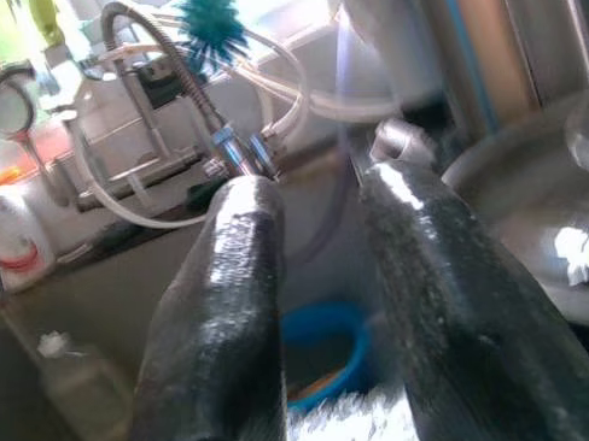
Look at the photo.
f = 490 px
I want to know how far point (467,268) is from the camera. Give it in millimeters. No need to be exact. 64 mm.
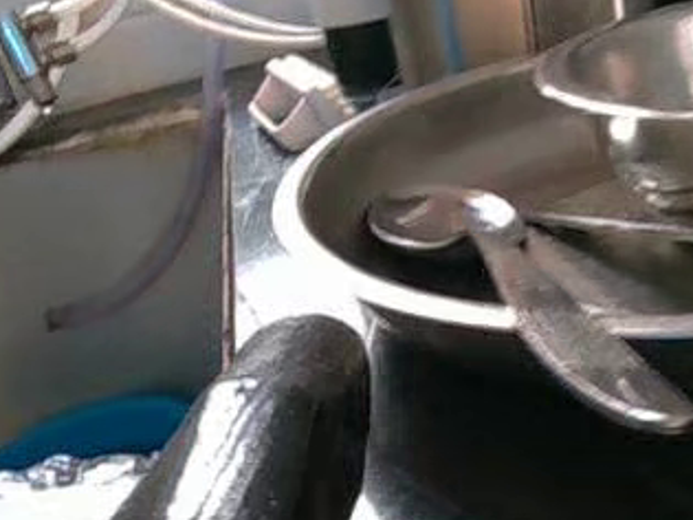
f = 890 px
I want to know how far point (3,172) is from the camera. Give it in millimeters. No need to be exact. 511 mm.
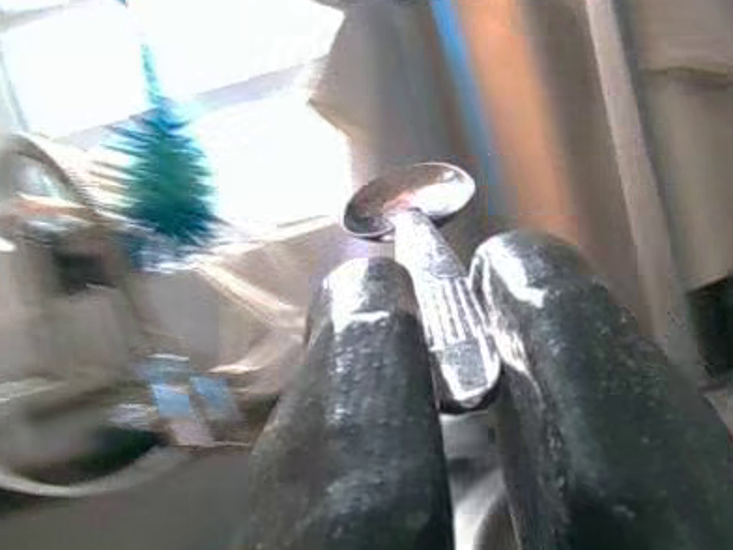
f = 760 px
I want to know how far point (57,356) is from the camera. Give it in millimeters. No need to be exact. 589 mm.
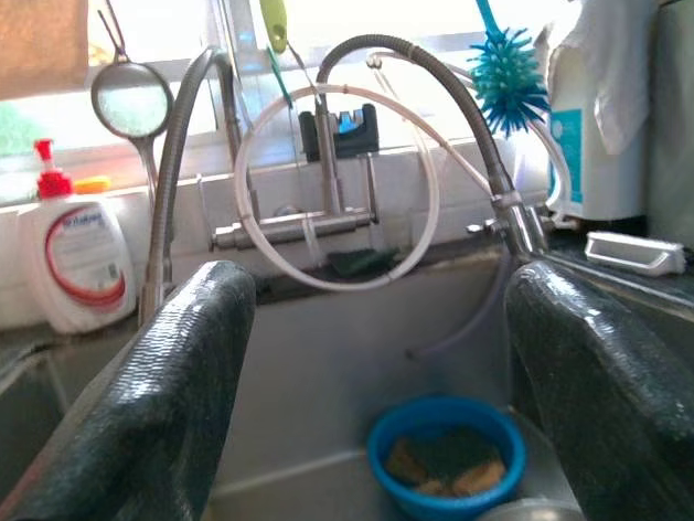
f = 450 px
I want to know how far point (326,87) is from the camera. Give it in millimeters. No need to be exact. 443 mm.
